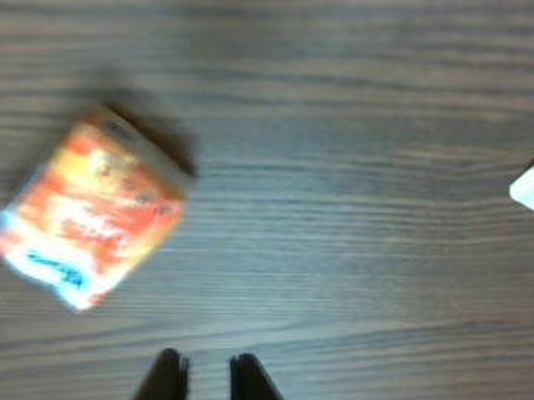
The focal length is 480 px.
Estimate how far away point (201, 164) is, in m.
0.20
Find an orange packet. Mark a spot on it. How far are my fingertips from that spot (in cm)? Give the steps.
Where the fingertips would meet: at (220, 377), depth: about 9.5 cm
Orange packet: at (93, 213), depth: about 18.0 cm
Ahead = object depth - fingertip depth = 18.0 - 9.5 = 8.5 cm
Right of the fingertips: about -4.8 cm
Down from the fingertips: about -3.0 cm
Total distance = sqrt(ahead^2 + right^2 + down^2) = sqrt(8.5^2 + (-4.8)^2 + (-3.0)^2) = 10.2 cm
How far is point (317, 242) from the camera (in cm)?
22.0
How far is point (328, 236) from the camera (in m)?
0.22
